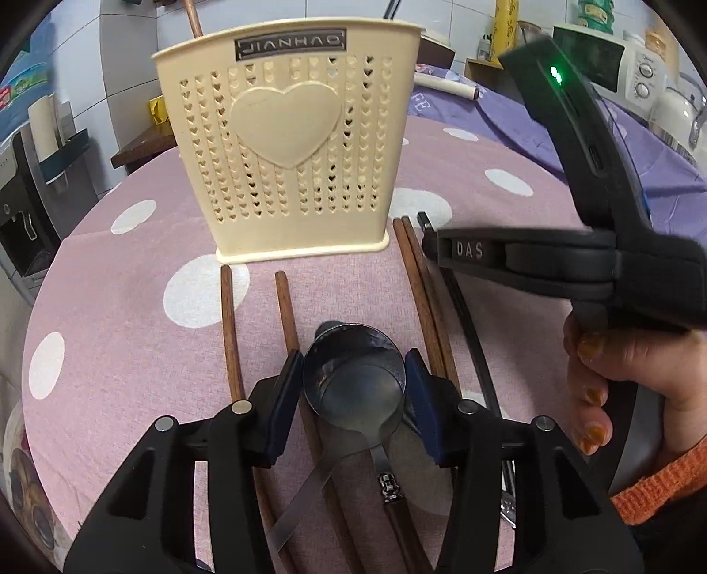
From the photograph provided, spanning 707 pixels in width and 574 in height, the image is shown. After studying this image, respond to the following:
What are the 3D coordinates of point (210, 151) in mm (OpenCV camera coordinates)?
(-80, -75, 123)

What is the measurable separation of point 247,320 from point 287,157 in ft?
0.324

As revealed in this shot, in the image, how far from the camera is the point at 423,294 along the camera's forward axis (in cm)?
17.0

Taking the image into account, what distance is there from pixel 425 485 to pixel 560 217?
0.330m

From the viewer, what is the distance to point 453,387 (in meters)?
0.089

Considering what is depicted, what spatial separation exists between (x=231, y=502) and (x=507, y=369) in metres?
0.153

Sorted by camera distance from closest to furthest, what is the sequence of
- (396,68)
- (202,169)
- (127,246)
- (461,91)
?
(396,68)
(202,169)
(127,246)
(461,91)

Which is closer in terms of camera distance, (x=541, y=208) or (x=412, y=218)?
(x=412, y=218)

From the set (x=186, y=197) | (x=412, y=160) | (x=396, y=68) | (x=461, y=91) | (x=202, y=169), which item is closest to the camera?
(x=396, y=68)

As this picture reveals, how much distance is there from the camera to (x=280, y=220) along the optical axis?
171mm

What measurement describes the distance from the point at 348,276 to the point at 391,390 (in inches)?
3.61

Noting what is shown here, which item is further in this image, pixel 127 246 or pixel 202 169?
pixel 127 246

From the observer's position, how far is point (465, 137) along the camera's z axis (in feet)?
1.402

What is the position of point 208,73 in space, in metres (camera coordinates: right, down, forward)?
(-0.071, -0.103, 0.088)

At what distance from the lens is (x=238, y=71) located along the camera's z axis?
92 mm

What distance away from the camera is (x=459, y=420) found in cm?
7.2

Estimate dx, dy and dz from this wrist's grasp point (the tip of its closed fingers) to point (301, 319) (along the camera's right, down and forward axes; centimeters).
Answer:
(-3.1, -1.4, 2.8)

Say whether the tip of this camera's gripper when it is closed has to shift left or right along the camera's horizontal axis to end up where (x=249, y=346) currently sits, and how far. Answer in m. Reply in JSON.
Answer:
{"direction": "left", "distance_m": 0.059}

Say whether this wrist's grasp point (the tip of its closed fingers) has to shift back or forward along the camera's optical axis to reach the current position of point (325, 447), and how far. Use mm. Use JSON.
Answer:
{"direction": "back", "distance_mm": 19}

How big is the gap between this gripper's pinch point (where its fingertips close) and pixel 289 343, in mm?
38

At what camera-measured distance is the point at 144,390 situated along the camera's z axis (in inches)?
4.66

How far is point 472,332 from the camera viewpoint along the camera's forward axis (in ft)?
0.508

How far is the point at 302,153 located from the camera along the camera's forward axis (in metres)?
0.135

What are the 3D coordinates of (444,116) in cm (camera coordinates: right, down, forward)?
(23.6, -44.0, 58.2)

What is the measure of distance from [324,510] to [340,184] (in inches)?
6.87

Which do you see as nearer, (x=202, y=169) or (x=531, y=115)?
(x=531, y=115)

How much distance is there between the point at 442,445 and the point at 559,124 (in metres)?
0.108
